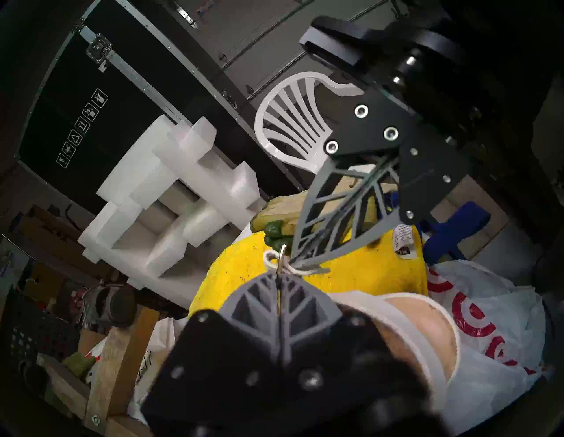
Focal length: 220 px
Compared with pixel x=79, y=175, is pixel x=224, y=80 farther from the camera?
Yes.
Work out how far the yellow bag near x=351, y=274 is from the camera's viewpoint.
22.3 centimetres.
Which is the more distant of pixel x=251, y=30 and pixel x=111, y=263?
Pixel x=251, y=30.
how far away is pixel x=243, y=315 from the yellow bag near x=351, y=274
16.9 centimetres.
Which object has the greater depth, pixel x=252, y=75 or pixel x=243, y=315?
Pixel x=252, y=75.
